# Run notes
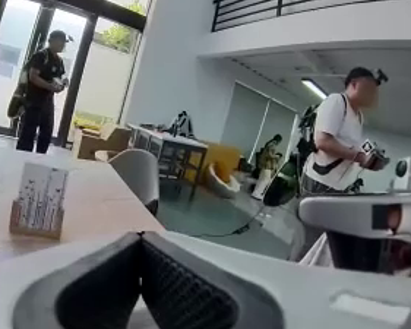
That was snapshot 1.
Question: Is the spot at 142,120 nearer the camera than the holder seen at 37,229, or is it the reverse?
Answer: The closer one is the holder seen at 37,229.

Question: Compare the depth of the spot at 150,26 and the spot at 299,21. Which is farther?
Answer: The spot at 150,26, I'd say.

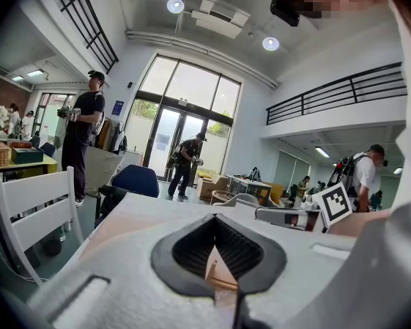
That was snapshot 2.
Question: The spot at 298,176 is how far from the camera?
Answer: The camera is 15.3 feet from the spot at 298,176.

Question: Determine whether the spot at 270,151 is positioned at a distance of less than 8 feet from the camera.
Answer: Nope

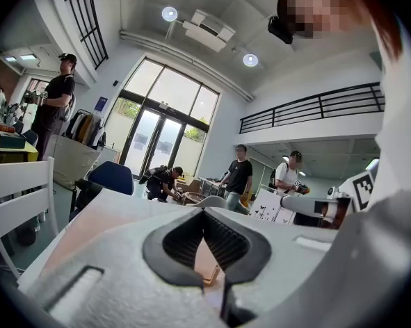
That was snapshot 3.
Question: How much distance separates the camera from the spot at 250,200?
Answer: Looks like 16.0 feet.

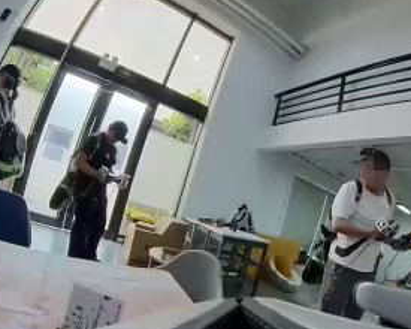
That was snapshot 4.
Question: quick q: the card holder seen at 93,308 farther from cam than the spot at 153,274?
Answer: Nope

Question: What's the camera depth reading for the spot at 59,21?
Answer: Maybe 10.7 feet.

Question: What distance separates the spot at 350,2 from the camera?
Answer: Somewhere near 11.6 feet.

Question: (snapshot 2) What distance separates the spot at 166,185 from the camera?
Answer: I'd estimate 11.2 feet.

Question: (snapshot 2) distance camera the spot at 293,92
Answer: Depth: 8.9 feet.

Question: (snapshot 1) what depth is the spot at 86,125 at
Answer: I'd say 10.9 feet.

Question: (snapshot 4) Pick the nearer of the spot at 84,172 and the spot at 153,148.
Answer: Pretty sure it's the spot at 84,172.

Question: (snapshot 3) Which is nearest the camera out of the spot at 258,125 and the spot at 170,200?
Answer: The spot at 170,200 is nearer the lens.

